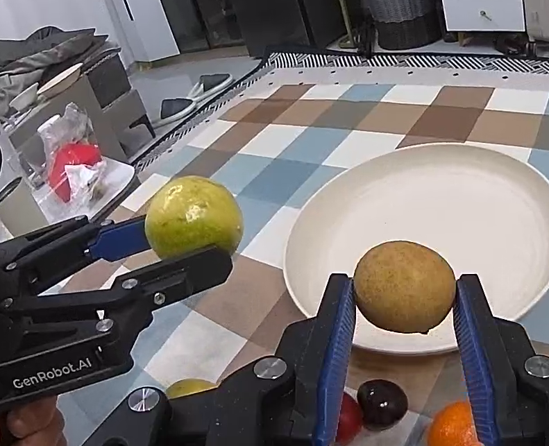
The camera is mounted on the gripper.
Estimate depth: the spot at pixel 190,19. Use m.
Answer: 2.91 metres
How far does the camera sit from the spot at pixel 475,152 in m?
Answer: 0.34 metres
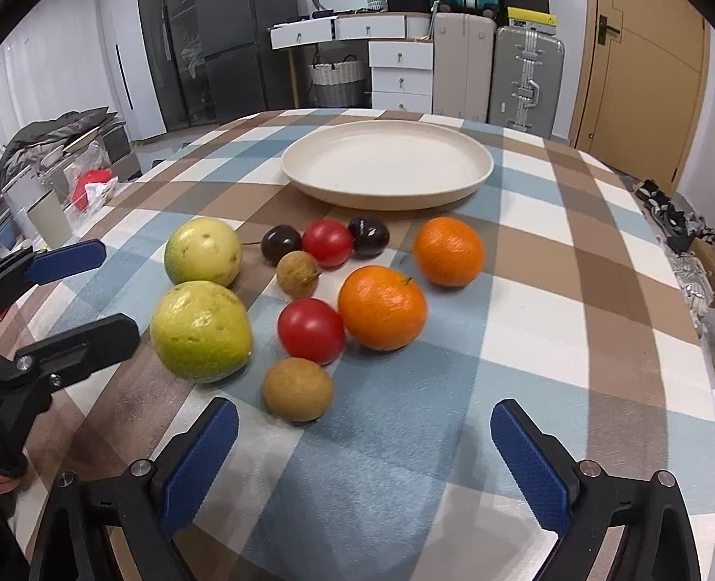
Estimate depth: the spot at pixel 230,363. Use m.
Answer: 0.14 metres
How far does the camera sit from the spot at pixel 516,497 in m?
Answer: 0.10 metres
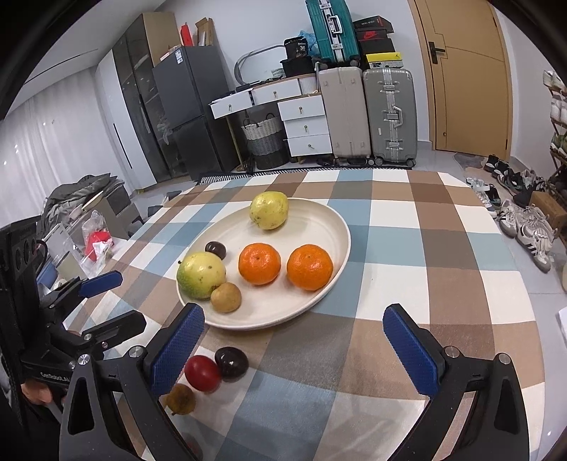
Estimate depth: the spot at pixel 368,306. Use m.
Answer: 0.19 metres
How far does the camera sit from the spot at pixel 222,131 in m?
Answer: 1.94 metres
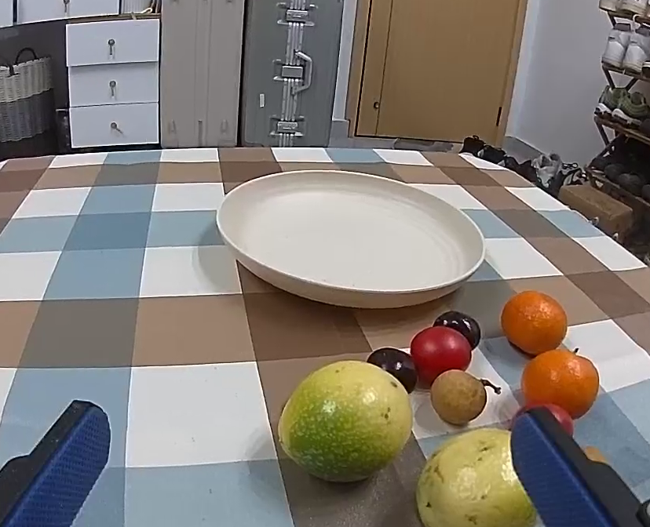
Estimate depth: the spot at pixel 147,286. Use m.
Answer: 0.33 metres
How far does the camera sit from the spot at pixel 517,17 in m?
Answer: 2.42 metres
